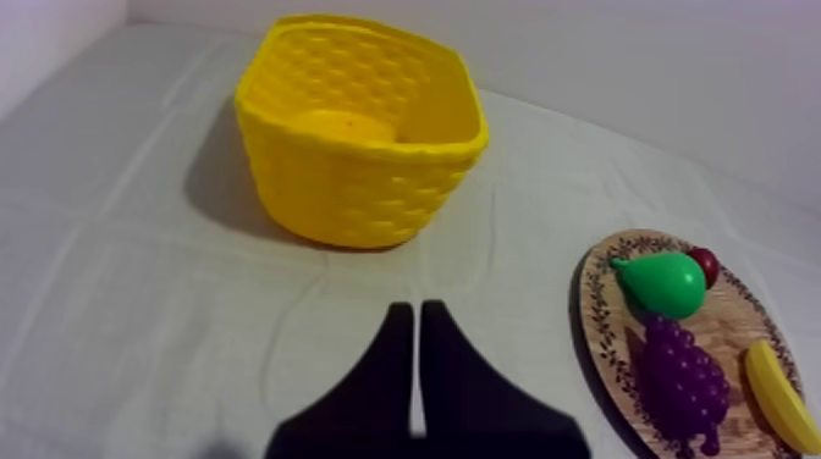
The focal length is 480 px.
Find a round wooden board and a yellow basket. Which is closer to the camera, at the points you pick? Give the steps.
Round wooden board: at (731, 322), depth: about 44.2 cm
Yellow basket: at (363, 125), depth: about 50.6 cm
Comparison: 44.2 < 50.6
Closer: round wooden board
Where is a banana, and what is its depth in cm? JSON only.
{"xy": [780, 402], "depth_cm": 33.4}
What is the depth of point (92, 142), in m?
0.392
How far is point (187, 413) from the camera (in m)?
0.249
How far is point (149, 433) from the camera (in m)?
0.230
